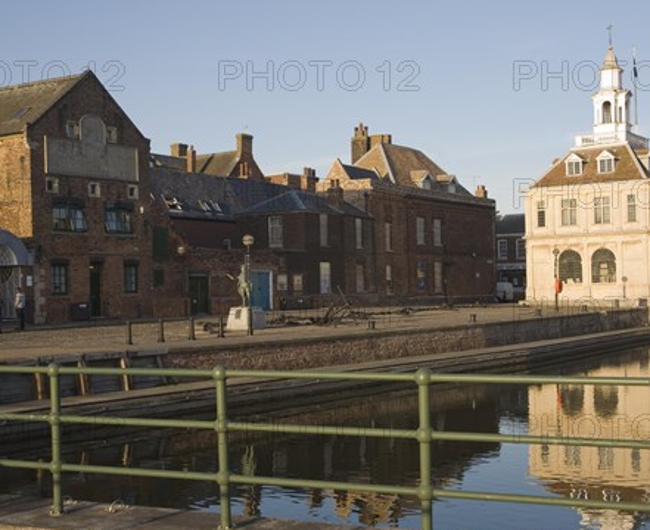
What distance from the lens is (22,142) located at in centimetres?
3724

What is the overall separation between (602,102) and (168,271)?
1488 inches

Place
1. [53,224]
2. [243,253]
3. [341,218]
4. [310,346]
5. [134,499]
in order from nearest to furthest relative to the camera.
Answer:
[134,499]
[310,346]
[53,224]
[243,253]
[341,218]

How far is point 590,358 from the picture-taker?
39.6 metres

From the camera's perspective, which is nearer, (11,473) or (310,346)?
(11,473)

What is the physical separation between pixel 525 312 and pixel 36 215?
2654 cm

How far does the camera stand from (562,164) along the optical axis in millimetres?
65302

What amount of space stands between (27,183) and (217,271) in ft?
35.9

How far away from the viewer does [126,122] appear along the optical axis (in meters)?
41.7

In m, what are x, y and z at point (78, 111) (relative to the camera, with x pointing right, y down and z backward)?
(-10.36, -6.48, -39.36)

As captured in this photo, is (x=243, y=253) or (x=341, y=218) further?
(x=341, y=218)

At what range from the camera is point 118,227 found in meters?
40.7

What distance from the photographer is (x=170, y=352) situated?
23191 millimetres

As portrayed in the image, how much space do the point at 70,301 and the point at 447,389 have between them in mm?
17077

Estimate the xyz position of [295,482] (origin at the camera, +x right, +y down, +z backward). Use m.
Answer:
(-0.20, 1.46, -6.10)

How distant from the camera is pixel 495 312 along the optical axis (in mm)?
51796

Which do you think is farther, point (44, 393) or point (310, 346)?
point (310, 346)

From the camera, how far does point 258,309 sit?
33.3 meters

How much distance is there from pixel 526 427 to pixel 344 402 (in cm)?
511

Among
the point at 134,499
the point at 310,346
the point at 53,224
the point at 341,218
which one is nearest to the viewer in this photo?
the point at 134,499

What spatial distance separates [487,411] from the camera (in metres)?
24.1

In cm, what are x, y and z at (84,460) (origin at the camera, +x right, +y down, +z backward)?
(-442, 360, -1693)

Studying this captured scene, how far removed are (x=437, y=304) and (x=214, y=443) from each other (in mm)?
47342
